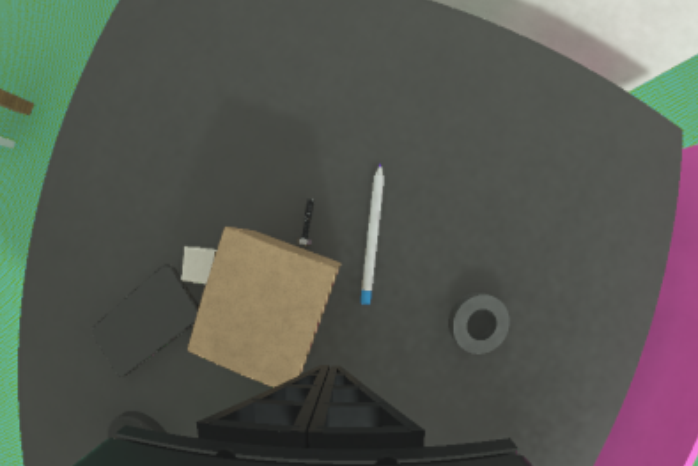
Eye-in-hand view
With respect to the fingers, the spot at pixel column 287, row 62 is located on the left.
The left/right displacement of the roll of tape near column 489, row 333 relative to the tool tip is 5.8 inches to the right.
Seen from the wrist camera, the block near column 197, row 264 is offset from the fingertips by 5.4 inches to the left.
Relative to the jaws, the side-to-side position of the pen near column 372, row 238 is 1.1 inches to the right.
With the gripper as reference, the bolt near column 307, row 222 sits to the left.
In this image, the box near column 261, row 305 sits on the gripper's left.
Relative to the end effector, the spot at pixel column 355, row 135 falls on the right.
